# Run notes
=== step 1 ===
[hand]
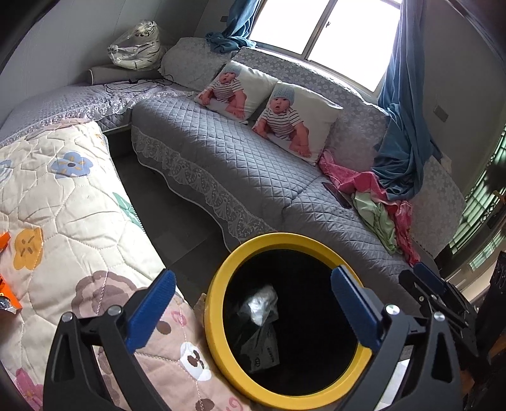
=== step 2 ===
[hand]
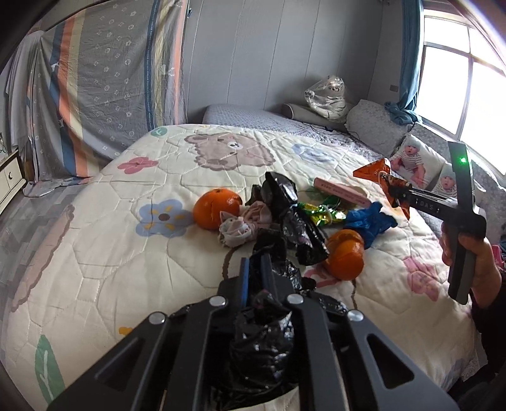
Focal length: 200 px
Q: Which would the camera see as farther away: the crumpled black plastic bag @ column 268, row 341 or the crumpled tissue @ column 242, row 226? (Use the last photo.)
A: the crumpled tissue
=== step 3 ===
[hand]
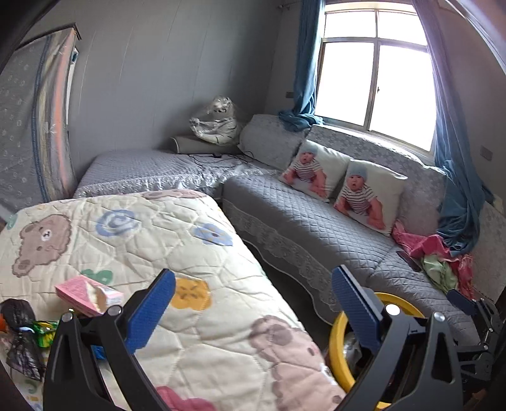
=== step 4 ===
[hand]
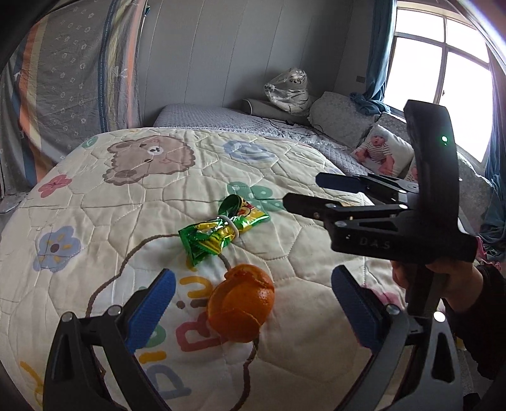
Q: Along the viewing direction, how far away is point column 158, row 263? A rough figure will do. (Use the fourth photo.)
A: about 169 millimetres
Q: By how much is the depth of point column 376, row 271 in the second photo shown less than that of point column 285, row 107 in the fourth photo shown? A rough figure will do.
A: 1505 millimetres
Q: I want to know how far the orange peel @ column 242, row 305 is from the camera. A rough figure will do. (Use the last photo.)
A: about 124 millimetres
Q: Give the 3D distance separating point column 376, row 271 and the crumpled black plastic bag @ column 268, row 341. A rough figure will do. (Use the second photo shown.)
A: about 209 millimetres
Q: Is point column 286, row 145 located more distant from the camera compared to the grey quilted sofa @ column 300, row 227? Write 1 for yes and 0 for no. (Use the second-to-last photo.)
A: 1
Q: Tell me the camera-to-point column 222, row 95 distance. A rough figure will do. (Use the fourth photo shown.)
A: about 1694 millimetres
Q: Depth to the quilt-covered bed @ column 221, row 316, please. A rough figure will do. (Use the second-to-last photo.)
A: about 226 millimetres
